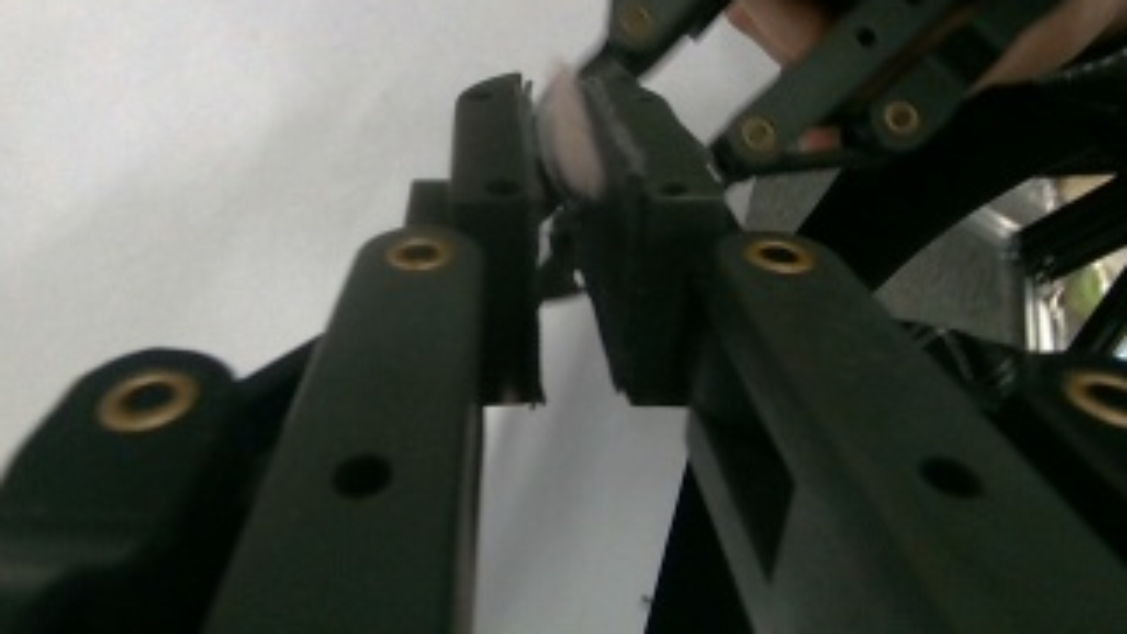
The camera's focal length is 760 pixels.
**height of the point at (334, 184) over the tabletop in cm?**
0.0 cm

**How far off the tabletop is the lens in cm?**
21.1 cm

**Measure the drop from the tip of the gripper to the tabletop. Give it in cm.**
12.8 cm

